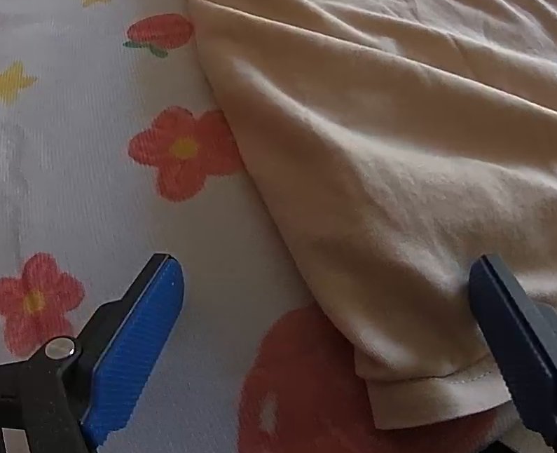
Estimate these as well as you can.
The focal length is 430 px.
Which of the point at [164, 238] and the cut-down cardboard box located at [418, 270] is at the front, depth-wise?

I'd need a view that shows the cut-down cardboard box, and this one doesn't.

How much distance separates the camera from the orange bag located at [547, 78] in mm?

There isn't an orange bag in this view.

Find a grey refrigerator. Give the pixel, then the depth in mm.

I can't find the grey refrigerator in this picture.

